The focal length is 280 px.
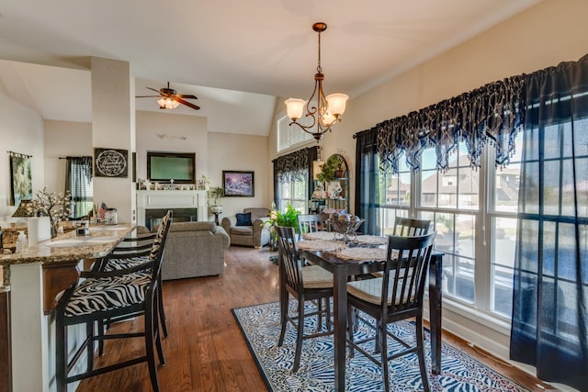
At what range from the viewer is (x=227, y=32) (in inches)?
97.7

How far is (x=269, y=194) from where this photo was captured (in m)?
8.23

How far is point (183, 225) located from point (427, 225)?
10.5ft

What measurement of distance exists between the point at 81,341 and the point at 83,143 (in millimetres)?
6636

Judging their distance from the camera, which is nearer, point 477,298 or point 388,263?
point 388,263

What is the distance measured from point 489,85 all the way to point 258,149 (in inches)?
258

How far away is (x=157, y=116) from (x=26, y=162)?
9.26 ft

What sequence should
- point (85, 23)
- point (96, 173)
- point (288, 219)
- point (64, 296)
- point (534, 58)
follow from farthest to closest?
point (288, 219)
point (96, 173)
point (85, 23)
point (534, 58)
point (64, 296)

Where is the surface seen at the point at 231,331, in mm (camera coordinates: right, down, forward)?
(-587, 1269, 2633)

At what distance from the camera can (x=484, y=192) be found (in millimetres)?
2426

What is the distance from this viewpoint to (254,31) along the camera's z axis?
2467 millimetres

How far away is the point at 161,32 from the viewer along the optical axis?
2.51 metres

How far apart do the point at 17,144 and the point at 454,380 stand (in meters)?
8.05

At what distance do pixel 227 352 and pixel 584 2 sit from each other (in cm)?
350

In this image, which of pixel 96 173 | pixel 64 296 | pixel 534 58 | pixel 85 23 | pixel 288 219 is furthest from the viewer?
pixel 288 219

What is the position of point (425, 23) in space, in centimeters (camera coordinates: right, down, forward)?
(109, -143, 234)

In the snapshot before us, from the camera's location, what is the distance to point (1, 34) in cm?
265

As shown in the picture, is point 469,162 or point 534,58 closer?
point 534,58

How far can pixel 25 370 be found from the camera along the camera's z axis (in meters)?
1.45

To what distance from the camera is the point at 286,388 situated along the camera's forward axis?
187 centimetres

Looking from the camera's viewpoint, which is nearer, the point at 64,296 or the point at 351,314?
the point at 64,296

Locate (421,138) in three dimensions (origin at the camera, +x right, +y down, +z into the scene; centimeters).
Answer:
(128, -58, 284)

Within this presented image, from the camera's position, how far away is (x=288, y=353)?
2264mm
